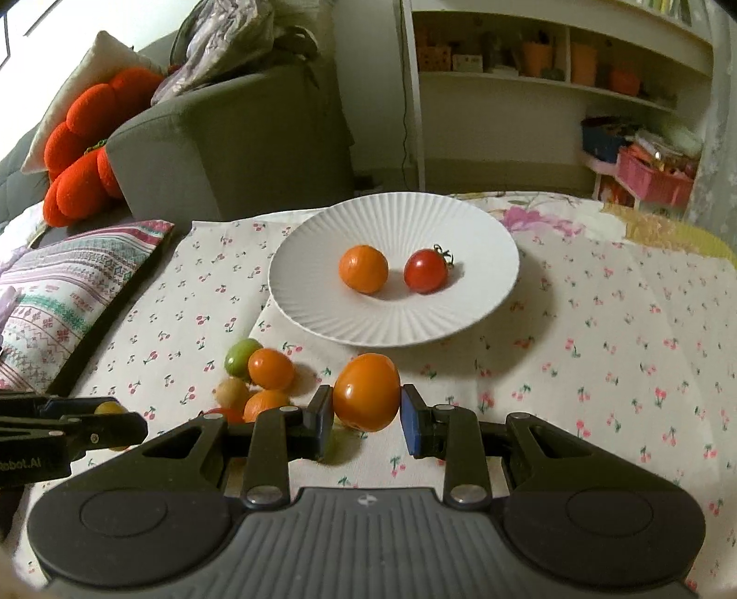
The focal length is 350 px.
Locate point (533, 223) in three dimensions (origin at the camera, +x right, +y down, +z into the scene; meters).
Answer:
(0.200, -0.094, 0.379)

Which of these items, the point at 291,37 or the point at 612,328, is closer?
the point at 612,328

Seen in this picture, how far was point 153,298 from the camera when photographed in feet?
1.171

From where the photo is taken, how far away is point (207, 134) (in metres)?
0.381

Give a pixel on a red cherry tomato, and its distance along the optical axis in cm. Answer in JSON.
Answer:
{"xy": [426, 271], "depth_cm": 27.8}

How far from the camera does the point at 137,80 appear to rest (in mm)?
523

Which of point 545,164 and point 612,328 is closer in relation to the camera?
point 612,328

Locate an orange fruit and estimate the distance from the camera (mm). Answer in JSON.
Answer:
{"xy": [363, 268], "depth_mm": 282}

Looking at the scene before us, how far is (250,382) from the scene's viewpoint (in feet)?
0.829

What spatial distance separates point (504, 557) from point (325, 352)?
23.8cm

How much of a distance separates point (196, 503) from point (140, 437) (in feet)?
0.391

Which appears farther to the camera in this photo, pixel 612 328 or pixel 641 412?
pixel 612 328

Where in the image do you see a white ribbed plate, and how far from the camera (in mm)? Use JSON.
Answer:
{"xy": [484, 229], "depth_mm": 305}

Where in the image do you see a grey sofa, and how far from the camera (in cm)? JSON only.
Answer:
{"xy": [229, 136], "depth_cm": 42.9}

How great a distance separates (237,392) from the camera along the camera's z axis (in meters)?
0.228

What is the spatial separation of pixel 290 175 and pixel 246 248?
29.3cm

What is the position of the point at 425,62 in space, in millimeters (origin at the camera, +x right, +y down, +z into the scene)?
(171, -708, 842)

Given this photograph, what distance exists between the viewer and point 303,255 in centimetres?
31.7

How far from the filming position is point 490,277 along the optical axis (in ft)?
0.857

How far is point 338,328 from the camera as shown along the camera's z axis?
0.792ft

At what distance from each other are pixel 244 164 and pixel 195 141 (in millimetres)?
108

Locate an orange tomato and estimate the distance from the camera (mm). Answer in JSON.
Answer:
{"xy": [366, 391], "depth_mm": 133}
